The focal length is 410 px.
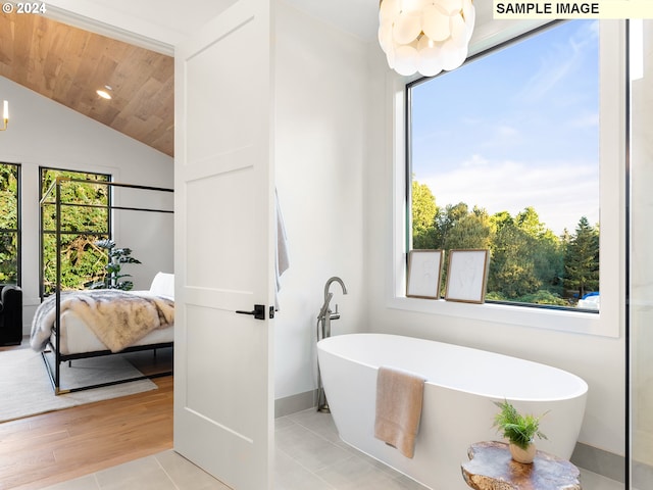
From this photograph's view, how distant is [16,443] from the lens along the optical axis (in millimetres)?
2506

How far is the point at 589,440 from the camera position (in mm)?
2195

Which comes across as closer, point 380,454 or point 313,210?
point 380,454

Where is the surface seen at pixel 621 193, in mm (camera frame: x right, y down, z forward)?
(1535, -268, 2113)

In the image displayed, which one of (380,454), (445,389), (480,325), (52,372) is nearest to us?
(445,389)

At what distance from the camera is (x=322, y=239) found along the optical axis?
10.7 ft

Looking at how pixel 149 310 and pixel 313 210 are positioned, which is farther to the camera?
pixel 149 310

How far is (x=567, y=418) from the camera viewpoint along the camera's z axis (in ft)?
5.65

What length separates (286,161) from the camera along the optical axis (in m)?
3.03

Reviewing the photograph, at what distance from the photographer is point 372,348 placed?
3000 mm

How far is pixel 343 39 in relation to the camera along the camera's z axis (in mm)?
3406

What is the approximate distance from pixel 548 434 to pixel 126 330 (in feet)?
11.1

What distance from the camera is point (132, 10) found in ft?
7.59

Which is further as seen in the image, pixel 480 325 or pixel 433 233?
pixel 433 233

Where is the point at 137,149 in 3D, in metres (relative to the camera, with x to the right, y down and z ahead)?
(-3.10, -1.56, 6.67)

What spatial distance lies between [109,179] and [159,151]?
3.01ft

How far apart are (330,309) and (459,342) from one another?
3.27 ft

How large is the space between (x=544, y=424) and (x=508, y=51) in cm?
242

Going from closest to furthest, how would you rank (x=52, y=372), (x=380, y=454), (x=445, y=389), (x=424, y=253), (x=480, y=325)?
(x=445, y=389) < (x=380, y=454) < (x=480, y=325) < (x=424, y=253) < (x=52, y=372)

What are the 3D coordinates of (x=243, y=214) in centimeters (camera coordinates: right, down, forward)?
(-41, -15, 201)

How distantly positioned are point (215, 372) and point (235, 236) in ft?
2.41

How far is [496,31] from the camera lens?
270 centimetres

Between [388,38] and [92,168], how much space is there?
18.7 feet
